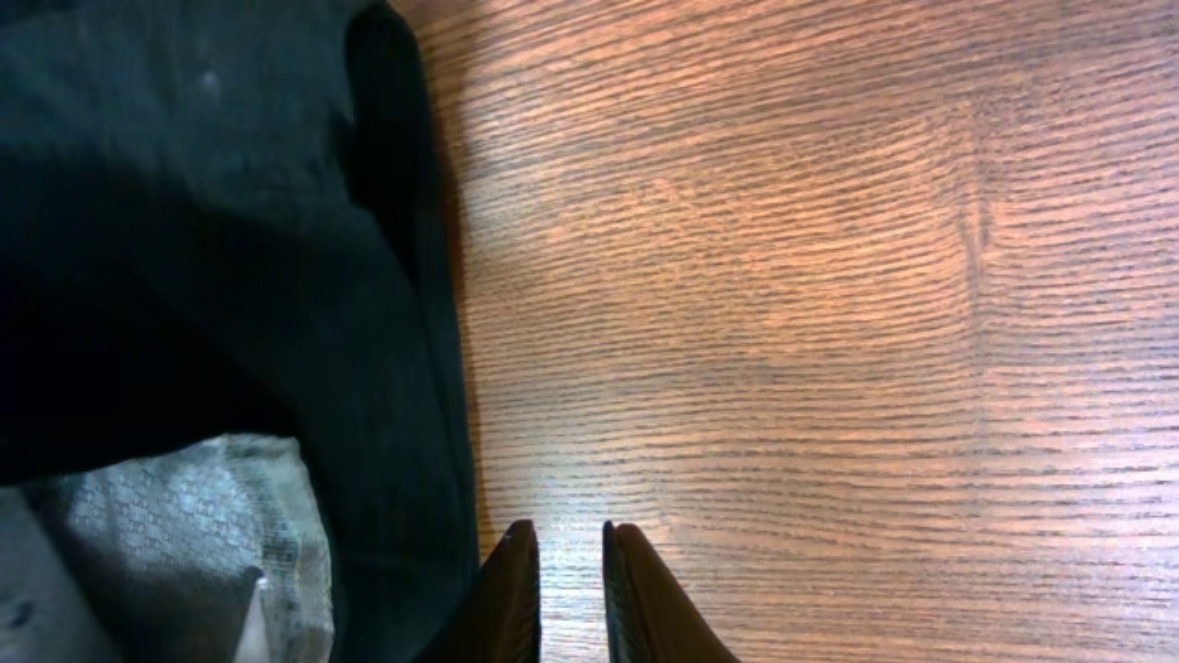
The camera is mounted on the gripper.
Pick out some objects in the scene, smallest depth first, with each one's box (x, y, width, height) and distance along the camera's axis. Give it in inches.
- black cloth: [0, 0, 477, 661]; 6.8 in
- gray cloth: [31, 435, 302, 228]; 8.5 in

